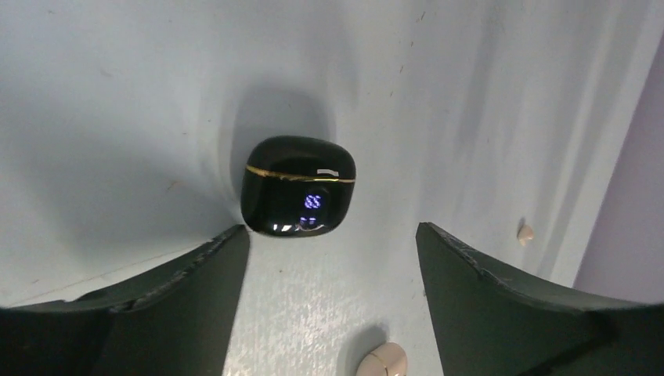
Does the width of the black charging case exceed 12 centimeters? No.
